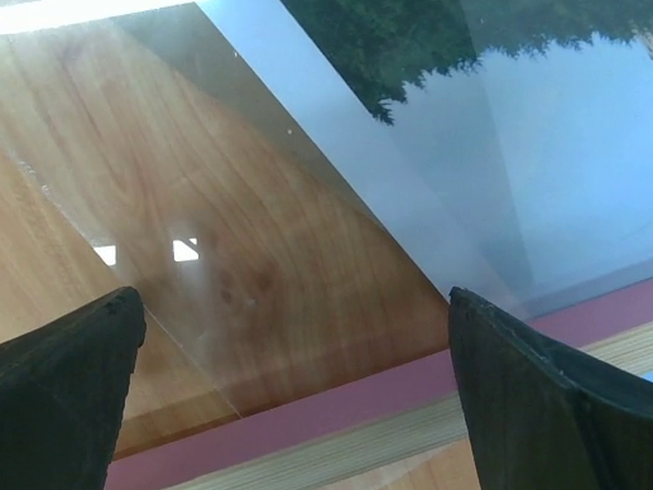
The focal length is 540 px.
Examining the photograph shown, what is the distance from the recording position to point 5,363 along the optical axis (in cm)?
9.1

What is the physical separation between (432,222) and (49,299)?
0.108m

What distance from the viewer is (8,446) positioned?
8.4 centimetres

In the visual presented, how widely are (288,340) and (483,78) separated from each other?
3.57 inches

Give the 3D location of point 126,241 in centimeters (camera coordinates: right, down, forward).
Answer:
(-5.4, -0.1, 14.5)

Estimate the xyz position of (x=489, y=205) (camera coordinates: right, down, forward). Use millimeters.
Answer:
(46, -11, 154)

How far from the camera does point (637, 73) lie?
0.490 feet

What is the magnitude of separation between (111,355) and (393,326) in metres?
0.079

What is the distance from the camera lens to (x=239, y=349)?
158mm

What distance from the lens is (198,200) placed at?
5.66 inches

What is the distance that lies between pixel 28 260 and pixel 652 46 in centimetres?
17.9

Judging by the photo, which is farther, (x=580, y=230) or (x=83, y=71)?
(x=580, y=230)

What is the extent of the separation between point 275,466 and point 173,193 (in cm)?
7.9

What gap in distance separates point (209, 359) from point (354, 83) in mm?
87

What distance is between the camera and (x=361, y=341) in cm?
16.2

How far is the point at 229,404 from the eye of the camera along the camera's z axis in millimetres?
163

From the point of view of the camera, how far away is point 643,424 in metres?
0.061

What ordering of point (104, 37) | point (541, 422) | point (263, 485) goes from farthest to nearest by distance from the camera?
point (263, 485) > point (104, 37) > point (541, 422)

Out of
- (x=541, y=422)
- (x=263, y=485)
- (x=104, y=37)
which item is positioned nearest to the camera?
(x=541, y=422)

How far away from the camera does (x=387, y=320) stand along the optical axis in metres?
0.162

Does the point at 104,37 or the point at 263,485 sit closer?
the point at 104,37

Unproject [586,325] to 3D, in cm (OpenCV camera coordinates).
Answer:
(7.5, 2.3, 15.8)

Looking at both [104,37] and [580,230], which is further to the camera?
[580,230]
